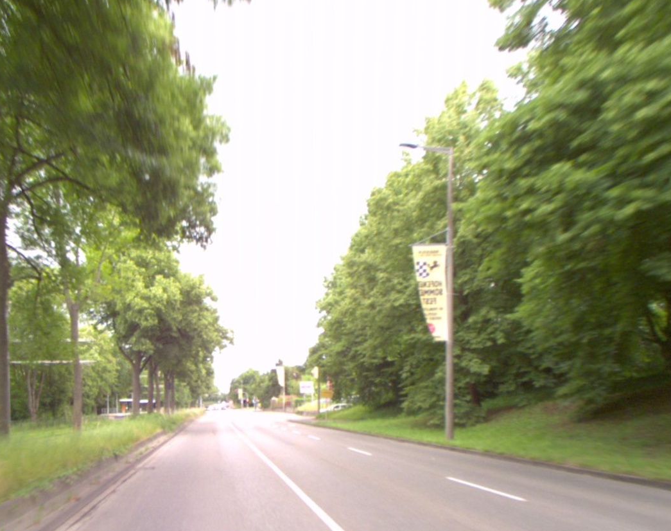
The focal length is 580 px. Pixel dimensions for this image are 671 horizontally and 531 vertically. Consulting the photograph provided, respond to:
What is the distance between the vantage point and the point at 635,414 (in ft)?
68.4

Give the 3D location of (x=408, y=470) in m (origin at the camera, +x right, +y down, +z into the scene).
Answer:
(1.81, 5.05, 14.59)

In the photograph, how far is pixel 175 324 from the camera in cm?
3304

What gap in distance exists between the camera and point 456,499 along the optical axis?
10183 millimetres

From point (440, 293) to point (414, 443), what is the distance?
19.7 feet

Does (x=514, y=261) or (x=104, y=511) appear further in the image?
(x=514, y=261)

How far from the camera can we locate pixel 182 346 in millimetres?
37635

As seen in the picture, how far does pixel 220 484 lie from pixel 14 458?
17.2 feet

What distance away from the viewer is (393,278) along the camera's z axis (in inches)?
1177

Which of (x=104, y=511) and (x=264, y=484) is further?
(x=264, y=484)

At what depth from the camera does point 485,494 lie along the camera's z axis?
10980 millimetres

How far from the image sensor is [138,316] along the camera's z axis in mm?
30224

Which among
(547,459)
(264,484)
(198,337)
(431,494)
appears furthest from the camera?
(198,337)

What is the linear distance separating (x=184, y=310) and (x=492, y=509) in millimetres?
26910

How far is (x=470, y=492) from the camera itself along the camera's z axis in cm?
1129

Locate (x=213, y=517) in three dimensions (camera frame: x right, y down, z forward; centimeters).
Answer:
(-176, 366, 800)

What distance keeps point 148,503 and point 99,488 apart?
1.45m

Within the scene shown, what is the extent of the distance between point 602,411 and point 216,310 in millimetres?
22490

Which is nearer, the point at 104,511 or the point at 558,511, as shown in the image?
the point at 104,511

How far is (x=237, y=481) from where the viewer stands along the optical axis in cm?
1244

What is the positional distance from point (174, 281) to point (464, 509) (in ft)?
84.4

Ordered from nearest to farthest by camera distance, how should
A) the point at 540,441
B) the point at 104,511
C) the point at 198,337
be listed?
the point at 104,511 < the point at 540,441 < the point at 198,337

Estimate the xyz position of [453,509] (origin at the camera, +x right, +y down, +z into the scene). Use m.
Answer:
(1.86, 3.81, 9.26)
